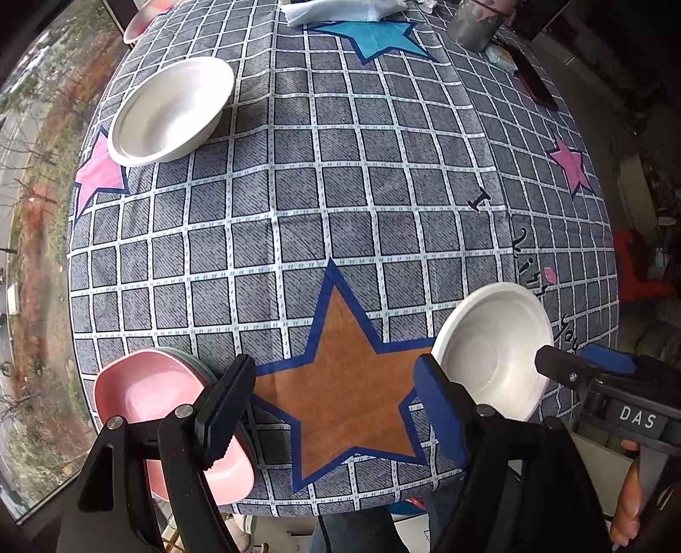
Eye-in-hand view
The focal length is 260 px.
**Need depth of the spot at [421, 84] from the camera.**
About 9.2 in

**Length of the straight line joining the spot at [276, 173] and the spot at [421, 84]?**
About 8.5 in

**From the camera, how far is the spot at [293, 493]?**
About 7.8 in

**So which is further, the spot at [177, 423] or the spot at [276, 173]?**
The spot at [276, 173]

**I want to know how far the spot at [157, 360] is from the camera.**
About 6.9 in

**What's the z-distance of the spot at [287, 245] from the camera?**
About 8.2 in

